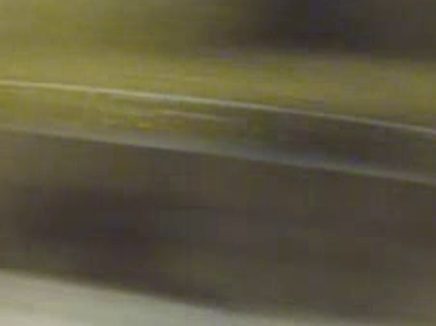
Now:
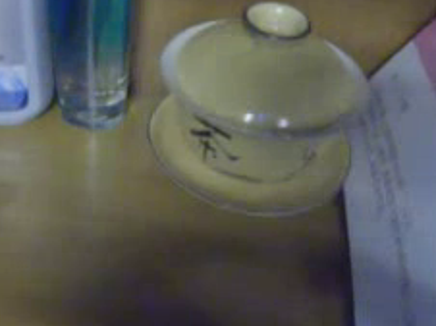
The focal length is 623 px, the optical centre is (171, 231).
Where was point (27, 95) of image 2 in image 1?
out of view
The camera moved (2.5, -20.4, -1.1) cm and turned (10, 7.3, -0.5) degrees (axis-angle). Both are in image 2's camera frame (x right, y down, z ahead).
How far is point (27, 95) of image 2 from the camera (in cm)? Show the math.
Match in image 1: out of view, so can't triangulate
Depth ~ 26.4 cm
